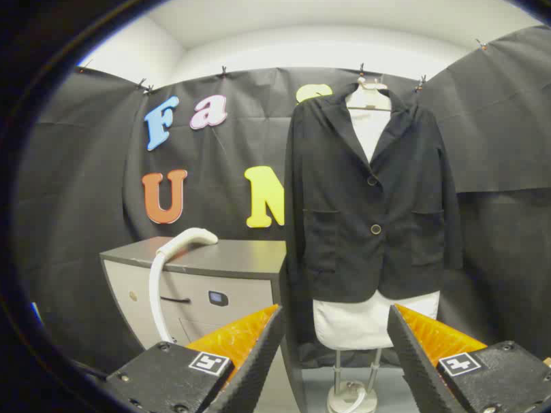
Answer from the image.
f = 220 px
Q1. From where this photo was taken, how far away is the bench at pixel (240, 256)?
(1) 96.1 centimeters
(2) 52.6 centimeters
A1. 2

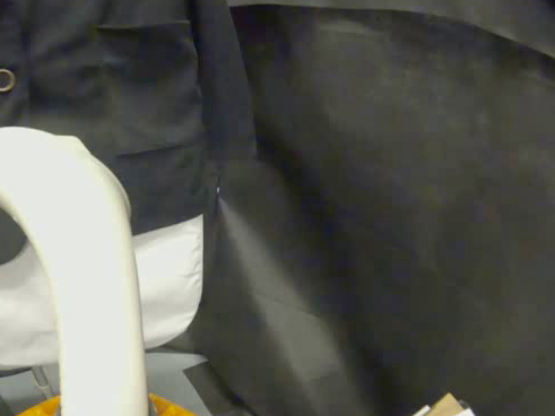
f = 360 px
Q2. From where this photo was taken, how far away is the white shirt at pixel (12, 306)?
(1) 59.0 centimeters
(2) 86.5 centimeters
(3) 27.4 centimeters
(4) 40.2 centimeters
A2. 3

